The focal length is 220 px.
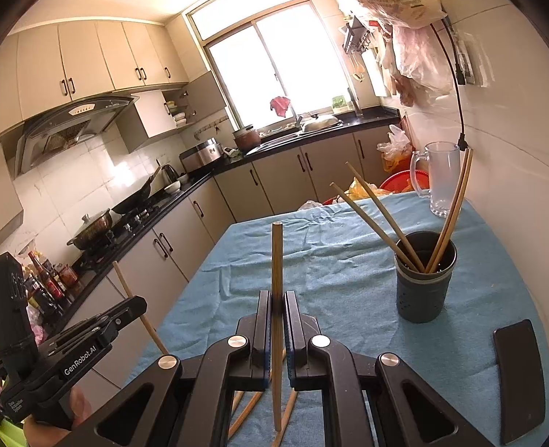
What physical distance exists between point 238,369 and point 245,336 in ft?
0.05

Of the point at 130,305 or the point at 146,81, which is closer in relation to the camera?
the point at 130,305

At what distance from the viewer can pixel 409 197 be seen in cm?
50.3

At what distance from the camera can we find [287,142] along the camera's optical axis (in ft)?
4.86

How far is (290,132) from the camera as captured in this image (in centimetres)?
188.3

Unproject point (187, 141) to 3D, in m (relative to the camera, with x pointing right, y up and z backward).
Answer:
(-0.941, 0.907, -2.187)

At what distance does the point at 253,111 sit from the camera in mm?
1999

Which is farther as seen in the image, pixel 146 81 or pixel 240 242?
pixel 146 81

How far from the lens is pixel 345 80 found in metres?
1.60

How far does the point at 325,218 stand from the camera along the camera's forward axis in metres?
0.56

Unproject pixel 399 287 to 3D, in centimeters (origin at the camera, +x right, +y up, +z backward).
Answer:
(16.0, -7.9, -24.5)

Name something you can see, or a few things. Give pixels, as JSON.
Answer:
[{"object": "clear glass mug", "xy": [439, 176]}, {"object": "black phone", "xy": [520, 381]}]

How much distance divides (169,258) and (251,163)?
0.88 metres

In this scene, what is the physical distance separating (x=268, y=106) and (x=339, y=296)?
6.654 ft

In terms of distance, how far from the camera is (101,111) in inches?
36.23

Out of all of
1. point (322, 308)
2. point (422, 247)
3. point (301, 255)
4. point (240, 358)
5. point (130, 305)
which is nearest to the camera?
point (240, 358)

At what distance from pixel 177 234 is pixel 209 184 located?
0.54m

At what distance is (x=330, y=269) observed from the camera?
1.316 ft
